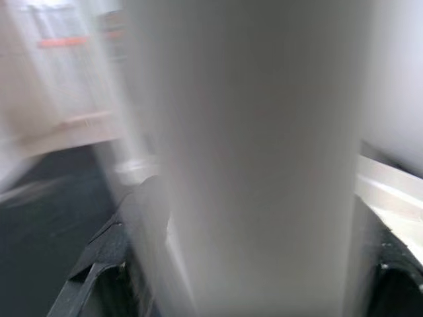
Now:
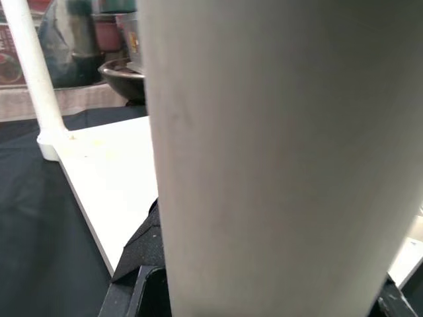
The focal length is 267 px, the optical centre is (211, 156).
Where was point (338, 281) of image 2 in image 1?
out of view
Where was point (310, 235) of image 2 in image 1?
out of view
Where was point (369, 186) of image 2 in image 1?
out of view
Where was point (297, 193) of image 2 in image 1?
out of view
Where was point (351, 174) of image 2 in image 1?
out of view
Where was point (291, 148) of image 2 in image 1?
out of view
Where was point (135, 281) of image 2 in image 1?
on the gripper
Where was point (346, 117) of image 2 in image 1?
out of view
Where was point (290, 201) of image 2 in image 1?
out of view
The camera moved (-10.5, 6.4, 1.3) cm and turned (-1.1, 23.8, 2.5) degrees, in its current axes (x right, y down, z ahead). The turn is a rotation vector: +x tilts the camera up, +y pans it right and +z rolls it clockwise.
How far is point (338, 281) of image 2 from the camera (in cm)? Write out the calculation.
Match in image 1: out of view, so can't triangulate
Depth by eye ≈ 6.1 cm
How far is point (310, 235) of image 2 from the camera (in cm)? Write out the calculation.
Match in image 1: out of view, so can't triangulate
Depth by eye ≈ 5.5 cm
